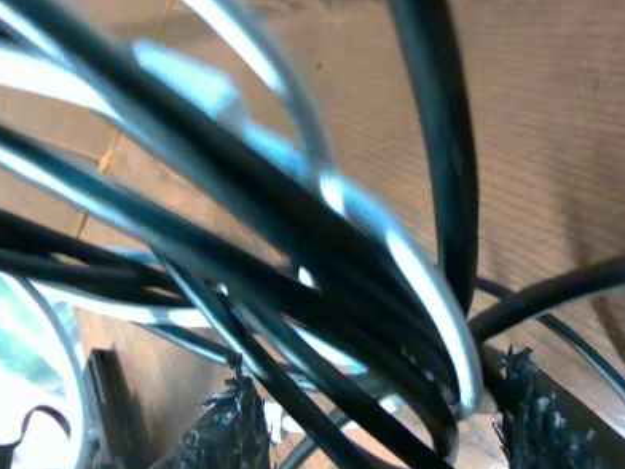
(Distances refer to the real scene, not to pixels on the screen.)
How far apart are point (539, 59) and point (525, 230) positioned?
7.7 centimetres

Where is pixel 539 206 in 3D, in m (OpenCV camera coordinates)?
(0.089, -0.011, 0.193)

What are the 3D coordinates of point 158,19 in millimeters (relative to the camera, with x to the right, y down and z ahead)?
(-229, -323, 800)

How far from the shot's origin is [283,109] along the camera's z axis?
400 mm

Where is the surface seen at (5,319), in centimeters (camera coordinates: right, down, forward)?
(-48.3, 13.5, 86.8)

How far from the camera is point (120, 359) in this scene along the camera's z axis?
21.27 inches

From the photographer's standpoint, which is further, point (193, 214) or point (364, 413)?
point (193, 214)

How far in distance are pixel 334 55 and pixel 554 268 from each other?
9.28 inches

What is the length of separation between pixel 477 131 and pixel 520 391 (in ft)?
0.57

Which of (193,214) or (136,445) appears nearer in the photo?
(136,445)

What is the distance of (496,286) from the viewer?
20.0 cm

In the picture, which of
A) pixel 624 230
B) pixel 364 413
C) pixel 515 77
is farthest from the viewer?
pixel 515 77

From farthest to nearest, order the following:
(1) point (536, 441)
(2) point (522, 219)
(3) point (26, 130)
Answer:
(3) point (26, 130) → (2) point (522, 219) → (1) point (536, 441)

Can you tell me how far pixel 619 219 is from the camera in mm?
167

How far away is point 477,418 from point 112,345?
1.563ft

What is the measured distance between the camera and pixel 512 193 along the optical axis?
20.6 centimetres

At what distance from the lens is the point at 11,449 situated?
383 millimetres

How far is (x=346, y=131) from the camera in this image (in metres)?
0.32

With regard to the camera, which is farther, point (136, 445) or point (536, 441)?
point (136, 445)

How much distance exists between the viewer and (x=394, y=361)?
9.4cm

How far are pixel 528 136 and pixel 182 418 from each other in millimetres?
318

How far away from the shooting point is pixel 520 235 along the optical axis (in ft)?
0.65

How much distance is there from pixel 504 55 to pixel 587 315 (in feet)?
0.42
